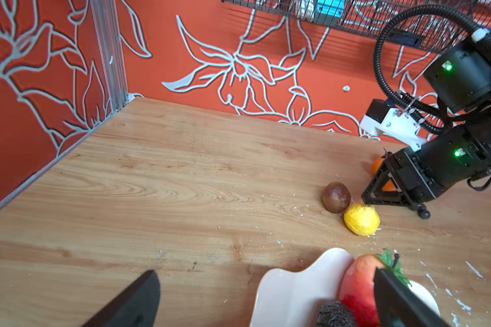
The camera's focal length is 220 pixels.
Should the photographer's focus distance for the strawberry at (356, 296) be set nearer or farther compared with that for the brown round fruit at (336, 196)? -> nearer
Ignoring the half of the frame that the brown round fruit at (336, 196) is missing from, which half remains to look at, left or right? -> right
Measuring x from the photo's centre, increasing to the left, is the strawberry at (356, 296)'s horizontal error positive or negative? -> negative
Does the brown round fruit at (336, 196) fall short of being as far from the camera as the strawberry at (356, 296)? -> no
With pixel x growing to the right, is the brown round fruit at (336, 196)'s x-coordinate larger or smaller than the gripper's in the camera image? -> larger
